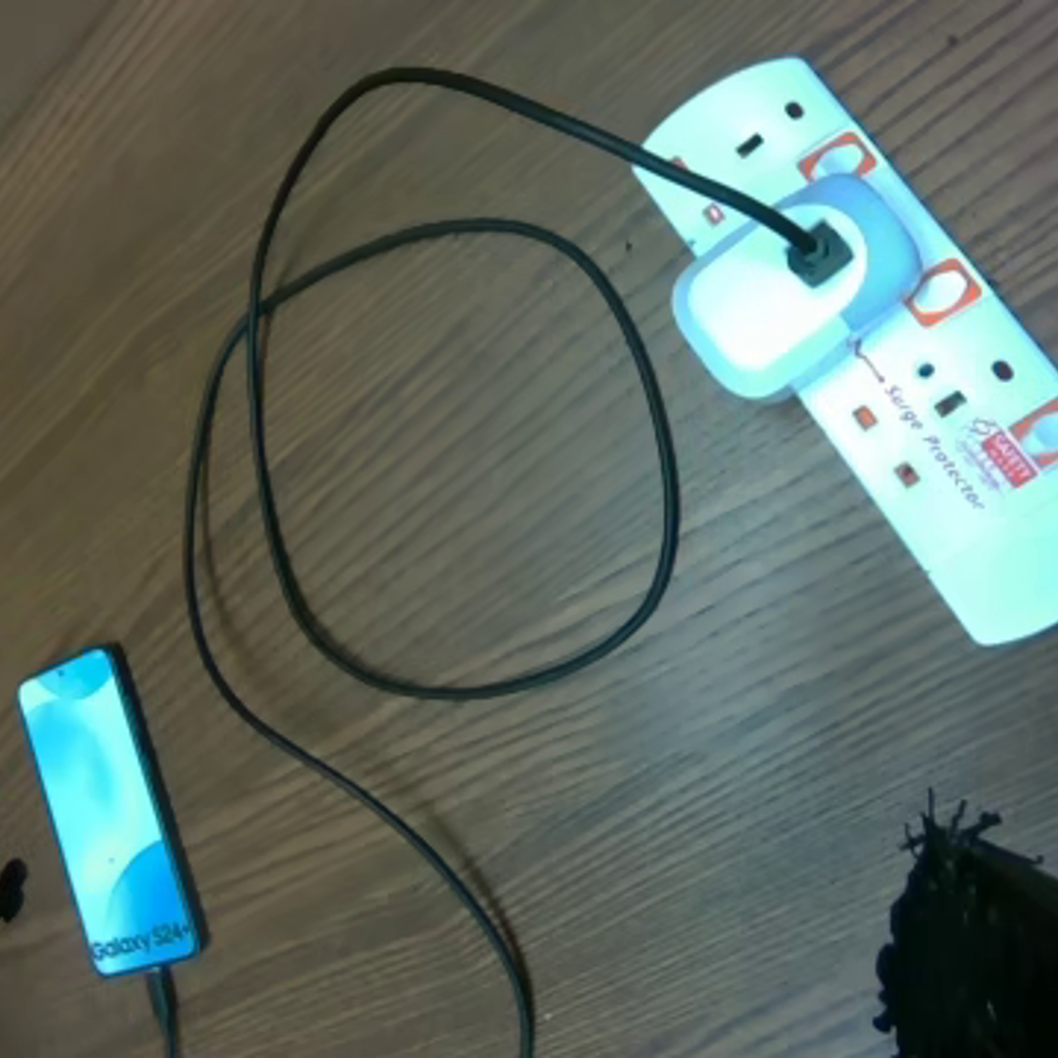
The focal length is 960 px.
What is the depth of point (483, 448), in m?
0.395
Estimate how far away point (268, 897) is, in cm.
44.5
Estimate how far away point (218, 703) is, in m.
0.457
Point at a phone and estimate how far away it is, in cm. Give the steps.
Pixel: (83, 718)
Endpoints: (66, 662), (153, 964)
Span in the image = √((153 − 66)² + (964 − 662)²) = 314 px
True span ≈ 15.6 cm
Depth = focal length × true span / span in the image = 960 × 15.6 / 314 = 47.7 cm
